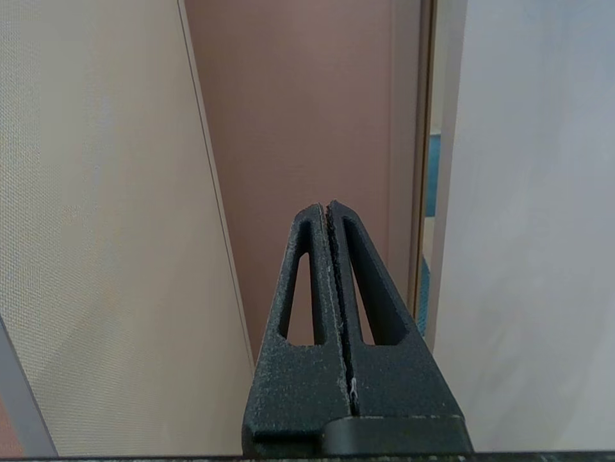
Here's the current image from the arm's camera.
How far is point x=609, y=331 located from point x=606, y=33, in centimetres?

42.7

Range to point x=476, y=67, in centimetres?

44.5

Point x=606, y=33 vs point x=280, y=138: is the first one farther from the camera? (Y/N)

N

